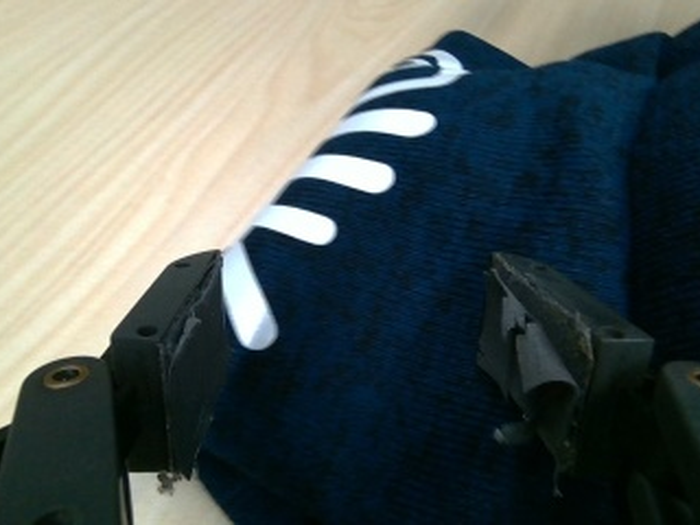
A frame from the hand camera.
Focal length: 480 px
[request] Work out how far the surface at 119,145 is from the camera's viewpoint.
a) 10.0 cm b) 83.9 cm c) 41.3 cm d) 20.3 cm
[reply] d) 20.3 cm
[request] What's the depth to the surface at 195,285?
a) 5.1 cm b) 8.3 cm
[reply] b) 8.3 cm
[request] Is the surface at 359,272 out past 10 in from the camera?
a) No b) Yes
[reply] a) No
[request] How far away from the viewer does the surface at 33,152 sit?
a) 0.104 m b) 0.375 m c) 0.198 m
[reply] c) 0.198 m
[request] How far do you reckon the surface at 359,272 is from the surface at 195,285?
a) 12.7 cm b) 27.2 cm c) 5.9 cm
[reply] c) 5.9 cm
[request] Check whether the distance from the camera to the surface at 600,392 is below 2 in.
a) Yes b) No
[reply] b) No
